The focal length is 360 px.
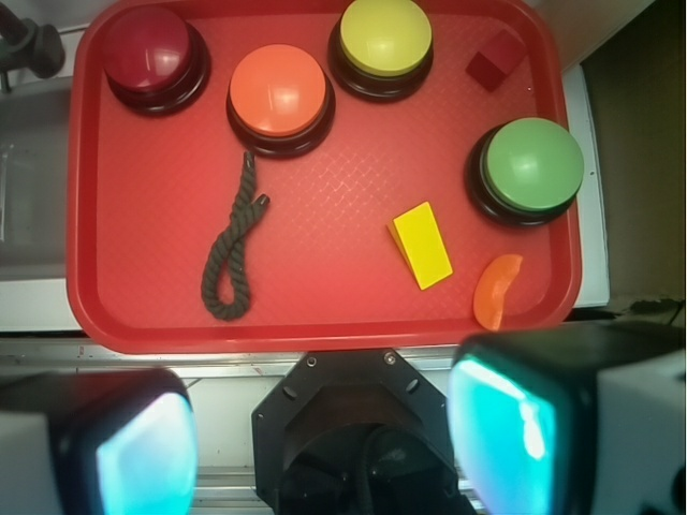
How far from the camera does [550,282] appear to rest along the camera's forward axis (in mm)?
283

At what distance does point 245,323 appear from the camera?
10.78 inches

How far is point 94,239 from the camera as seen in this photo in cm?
27.3

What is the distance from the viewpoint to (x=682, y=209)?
223mm

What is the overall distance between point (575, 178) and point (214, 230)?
0.278 meters

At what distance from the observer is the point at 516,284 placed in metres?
0.282

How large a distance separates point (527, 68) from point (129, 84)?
12.91 inches

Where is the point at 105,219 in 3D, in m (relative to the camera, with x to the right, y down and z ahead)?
(-0.176, -0.035, 0.275)

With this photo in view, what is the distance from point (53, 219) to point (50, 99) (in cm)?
10.8

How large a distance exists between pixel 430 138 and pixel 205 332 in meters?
0.235

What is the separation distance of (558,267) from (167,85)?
0.340 m

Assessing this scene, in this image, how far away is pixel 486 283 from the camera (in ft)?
0.891

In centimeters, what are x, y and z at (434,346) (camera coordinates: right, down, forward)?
(8.2, 6.4, 26.9)

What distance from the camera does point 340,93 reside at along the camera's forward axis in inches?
11.27

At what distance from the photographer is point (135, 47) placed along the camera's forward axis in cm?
25.2

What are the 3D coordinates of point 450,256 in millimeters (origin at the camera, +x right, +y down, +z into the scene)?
(99, -5, 281)

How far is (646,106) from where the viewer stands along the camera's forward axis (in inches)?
9.55

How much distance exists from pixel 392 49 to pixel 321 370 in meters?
0.244
